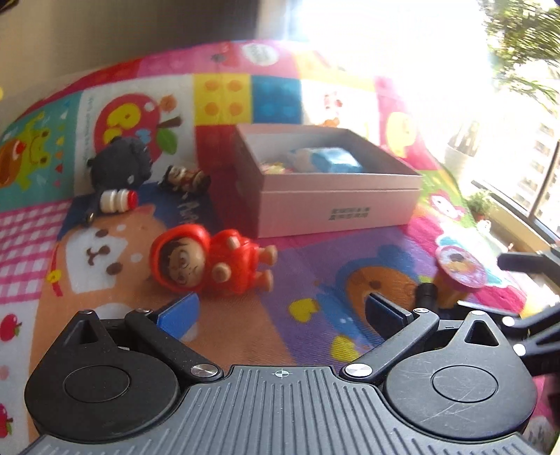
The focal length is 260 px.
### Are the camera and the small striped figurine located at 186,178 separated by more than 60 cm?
no

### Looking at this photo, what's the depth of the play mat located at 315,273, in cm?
22.7 cm

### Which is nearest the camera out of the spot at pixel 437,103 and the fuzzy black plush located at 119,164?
the fuzzy black plush located at 119,164

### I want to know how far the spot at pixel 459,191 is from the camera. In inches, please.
22.5 in

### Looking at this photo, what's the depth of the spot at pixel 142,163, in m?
0.289 m

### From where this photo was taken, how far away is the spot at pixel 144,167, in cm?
29.4 cm

